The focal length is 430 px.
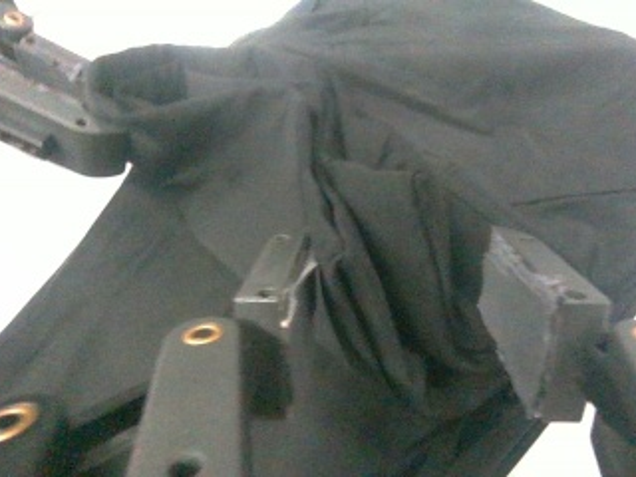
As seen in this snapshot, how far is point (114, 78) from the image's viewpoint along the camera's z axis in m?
0.145

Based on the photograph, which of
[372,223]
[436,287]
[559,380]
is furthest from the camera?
[372,223]

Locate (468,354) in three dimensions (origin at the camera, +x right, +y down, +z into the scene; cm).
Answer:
(3.9, 3.0, 10.9)

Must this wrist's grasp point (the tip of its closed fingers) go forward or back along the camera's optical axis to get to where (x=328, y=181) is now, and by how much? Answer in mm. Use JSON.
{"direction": "forward", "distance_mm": 50}

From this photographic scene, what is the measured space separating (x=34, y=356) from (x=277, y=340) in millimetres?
137

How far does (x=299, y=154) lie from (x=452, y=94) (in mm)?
68

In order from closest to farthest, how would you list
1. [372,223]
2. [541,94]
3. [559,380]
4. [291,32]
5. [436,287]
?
[559,380] < [436,287] < [372,223] < [541,94] < [291,32]

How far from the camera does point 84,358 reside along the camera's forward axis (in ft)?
0.520

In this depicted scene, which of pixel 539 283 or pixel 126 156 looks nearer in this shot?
pixel 539 283

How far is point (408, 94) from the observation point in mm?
178

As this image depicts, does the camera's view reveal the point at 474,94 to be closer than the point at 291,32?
Yes

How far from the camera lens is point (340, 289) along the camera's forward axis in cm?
12.6

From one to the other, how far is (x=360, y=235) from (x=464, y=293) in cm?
3.7

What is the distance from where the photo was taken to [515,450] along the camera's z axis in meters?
0.096

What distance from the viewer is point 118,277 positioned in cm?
17.5

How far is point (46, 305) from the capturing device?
175 mm

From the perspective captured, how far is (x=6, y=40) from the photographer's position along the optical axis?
5.70 inches

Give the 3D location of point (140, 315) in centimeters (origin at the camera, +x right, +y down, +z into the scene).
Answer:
(-6.4, 2.8, 16.4)

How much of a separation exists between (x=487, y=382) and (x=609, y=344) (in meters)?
0.046

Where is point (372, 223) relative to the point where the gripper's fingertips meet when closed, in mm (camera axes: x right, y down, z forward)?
(-1, -11, 28)

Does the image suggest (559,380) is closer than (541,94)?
Yes

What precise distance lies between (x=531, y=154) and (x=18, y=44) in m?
0.176

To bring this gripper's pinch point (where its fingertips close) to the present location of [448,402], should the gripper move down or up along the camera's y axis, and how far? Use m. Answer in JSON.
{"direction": "down", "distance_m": 0.034}

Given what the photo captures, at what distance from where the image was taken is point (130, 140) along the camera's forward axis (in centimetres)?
14.8

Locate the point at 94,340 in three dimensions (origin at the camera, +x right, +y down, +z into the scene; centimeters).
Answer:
(-7.9, 3.7, 16.2)

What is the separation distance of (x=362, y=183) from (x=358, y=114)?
45 mm

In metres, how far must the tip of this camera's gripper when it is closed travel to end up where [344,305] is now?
0.020
